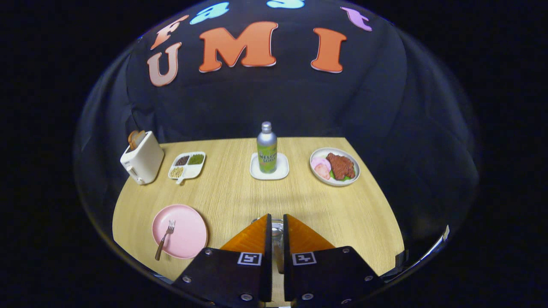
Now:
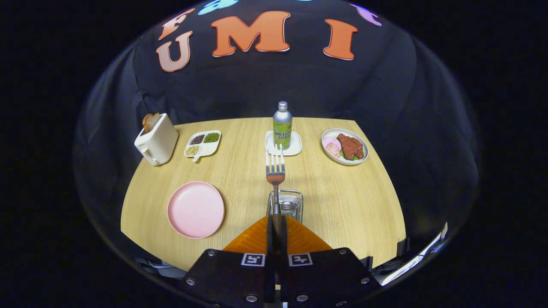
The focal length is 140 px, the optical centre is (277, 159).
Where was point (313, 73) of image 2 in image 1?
[300, 90]
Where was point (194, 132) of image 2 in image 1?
[179, 152]
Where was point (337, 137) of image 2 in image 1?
[326, 157]
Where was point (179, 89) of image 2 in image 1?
[167, 105]
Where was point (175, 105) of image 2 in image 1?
[163, 122]
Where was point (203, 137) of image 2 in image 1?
[187, 158]
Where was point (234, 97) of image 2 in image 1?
[220, 116]
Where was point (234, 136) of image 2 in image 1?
[219, 158]
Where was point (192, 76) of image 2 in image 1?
[179, 92]
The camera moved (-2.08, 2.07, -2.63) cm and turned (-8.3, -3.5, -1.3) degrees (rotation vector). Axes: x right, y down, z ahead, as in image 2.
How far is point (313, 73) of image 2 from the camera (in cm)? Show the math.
Same point in image 1: (300, 90)
Lens distortion: too large to triangulate
Depth ≈ 49.3 cm
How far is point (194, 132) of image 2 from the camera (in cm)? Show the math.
Same point in image 1: (179, 152)
Lens distortion: too large to triangulate
Depth ≈ 62.2 cm
